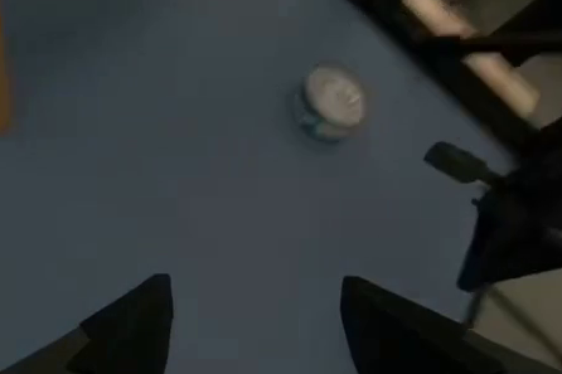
Query: How far are the tips of the gripper jaws from the can at pixel column 328, row 105?
A) 396 mm B) 205 mm
Result: A)
